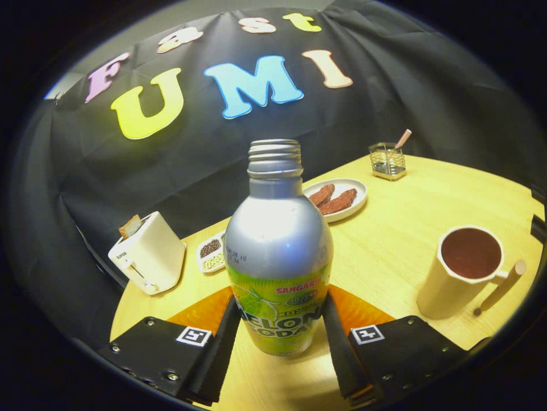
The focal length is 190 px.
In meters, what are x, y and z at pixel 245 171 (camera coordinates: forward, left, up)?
(0.663, 0.101, 0.141)

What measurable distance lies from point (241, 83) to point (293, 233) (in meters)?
0.732

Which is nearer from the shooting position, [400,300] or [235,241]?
[235,241]

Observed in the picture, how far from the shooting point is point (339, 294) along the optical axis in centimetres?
11.3

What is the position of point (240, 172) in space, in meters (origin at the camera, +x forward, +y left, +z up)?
(0.658, 0.121, 0.136)

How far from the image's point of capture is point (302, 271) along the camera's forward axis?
83 mm

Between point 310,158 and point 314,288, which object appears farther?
point 310,158

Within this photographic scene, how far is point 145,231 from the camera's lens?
327 millimetres

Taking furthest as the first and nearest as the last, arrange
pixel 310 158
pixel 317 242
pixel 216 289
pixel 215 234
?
pixel 310 158, pixel 215 234, pixel 216 289, pixel 317 242

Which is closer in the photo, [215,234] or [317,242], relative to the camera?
[317,242]

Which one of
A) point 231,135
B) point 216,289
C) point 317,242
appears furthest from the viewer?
point 231,135

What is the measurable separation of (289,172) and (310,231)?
3.4 cm

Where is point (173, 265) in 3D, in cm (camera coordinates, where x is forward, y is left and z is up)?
(37.1, 23.6, -15.8)

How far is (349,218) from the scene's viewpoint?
0.373 m

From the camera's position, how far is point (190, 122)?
1.803ft

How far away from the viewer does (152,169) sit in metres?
0.554

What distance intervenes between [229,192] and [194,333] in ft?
2.056

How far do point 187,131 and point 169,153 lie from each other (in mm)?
109

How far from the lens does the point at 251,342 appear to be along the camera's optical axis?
182 millimetres

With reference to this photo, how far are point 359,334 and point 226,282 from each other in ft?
1.073

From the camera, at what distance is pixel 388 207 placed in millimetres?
351

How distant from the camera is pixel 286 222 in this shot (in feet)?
0.284

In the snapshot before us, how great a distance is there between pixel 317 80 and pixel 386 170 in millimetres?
541
